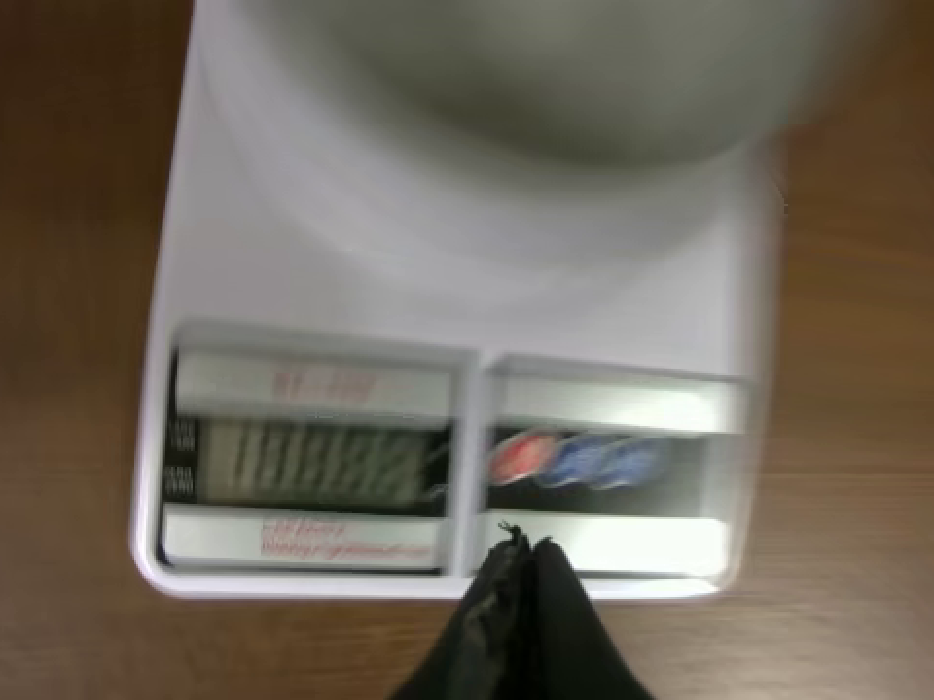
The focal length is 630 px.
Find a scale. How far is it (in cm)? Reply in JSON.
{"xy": [458, 343], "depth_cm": 16.2}
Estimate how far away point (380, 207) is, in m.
0.147
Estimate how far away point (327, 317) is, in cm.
15.5
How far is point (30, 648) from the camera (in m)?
0.153
